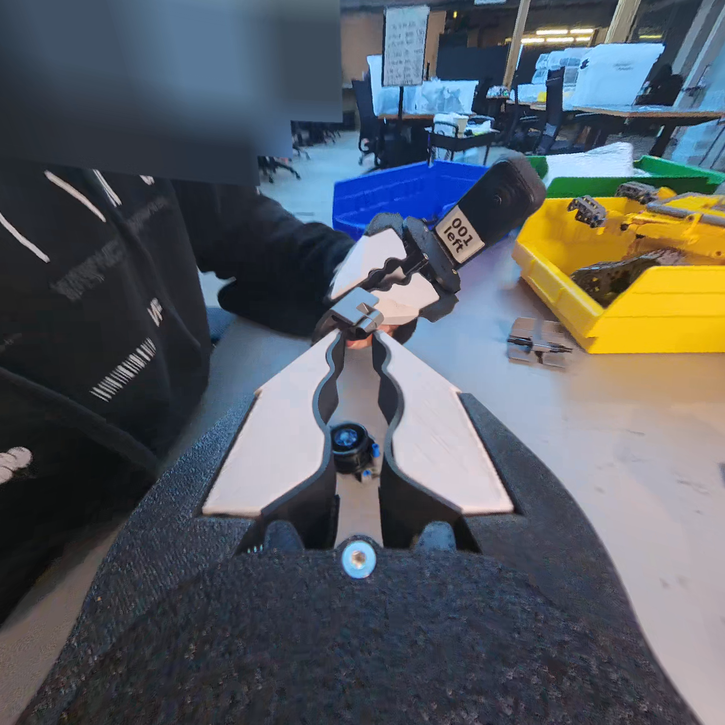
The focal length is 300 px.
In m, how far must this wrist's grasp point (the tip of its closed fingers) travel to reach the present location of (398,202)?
0.545

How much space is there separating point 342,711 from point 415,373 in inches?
3.15

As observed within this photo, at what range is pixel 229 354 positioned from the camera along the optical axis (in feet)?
1.077

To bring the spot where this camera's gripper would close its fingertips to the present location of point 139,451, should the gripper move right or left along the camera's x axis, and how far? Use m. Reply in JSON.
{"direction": "left", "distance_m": 0.142}

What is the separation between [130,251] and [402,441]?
0.775 ft

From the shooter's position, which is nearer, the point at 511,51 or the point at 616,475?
the point at 616,475

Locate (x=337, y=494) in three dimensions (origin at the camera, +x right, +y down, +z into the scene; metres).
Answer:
(-0.018, 0.092, 0.211)

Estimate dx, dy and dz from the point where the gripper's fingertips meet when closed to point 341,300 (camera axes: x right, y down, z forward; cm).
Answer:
(-1.0, -1.7, 0.2)

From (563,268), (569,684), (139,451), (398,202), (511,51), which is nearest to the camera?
(569,684)

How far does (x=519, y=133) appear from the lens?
148.32 inches

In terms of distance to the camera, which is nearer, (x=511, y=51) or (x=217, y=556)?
(x=217, y=556)

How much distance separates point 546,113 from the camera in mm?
2789

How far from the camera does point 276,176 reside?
13.710ft

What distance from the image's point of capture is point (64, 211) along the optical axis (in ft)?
0.558

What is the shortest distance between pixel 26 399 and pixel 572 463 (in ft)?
1.093

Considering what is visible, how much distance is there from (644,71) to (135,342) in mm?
4630

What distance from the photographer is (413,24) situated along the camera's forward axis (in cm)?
167.1

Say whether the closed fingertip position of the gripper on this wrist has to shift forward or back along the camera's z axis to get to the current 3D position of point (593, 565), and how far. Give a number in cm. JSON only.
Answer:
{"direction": "back", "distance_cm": 9.8}

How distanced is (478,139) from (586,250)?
6.473 feet

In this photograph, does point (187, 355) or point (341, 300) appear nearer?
point (341, 300)

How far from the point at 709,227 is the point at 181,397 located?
499mm

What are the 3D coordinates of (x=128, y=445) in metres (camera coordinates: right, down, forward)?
(-0.143, 0.050, 0.186)

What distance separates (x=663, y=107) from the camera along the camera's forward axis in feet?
8.521

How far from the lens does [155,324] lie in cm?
22.1

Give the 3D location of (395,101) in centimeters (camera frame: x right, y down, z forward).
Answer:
(25.4, -201.0, 233.8)

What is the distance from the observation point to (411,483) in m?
0.068

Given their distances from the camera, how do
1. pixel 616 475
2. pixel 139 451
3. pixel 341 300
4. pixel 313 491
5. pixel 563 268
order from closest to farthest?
pixel 313 491 < pixel 341 300 < pixel 139 451 < pixel 616 475 < pixel 563 268
